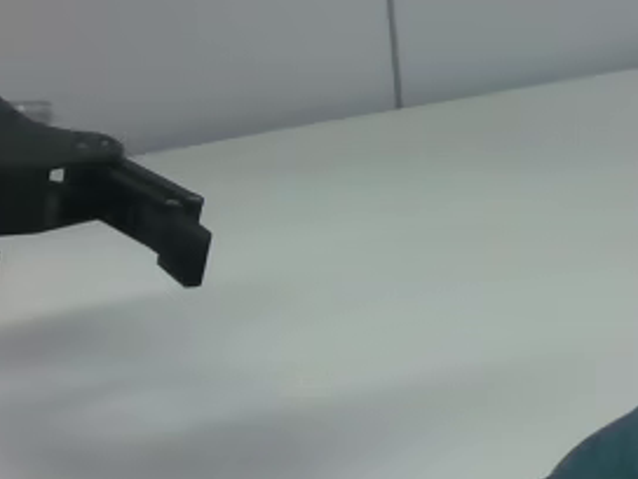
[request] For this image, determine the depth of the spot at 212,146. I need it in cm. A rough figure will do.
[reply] ~98 cm.
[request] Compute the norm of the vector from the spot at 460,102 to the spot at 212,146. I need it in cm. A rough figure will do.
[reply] ~19 cm.
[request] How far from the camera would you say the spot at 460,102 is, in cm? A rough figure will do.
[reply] ~103 cm.
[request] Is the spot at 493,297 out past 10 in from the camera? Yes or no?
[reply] Yes.
